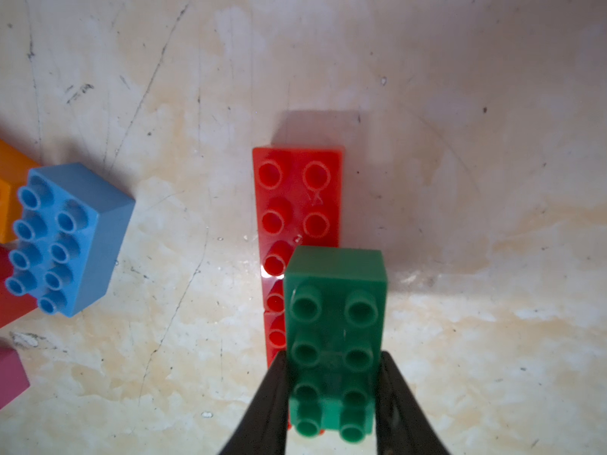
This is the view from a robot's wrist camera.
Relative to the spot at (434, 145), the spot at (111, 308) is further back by 62 mm.
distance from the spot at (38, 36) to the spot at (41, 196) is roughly 64 mm
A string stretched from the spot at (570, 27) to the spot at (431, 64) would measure 46 mm.
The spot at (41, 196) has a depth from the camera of 113 mm.
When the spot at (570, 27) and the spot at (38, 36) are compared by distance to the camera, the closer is the spot at (570, 27).
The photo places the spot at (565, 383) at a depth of 118 mm.
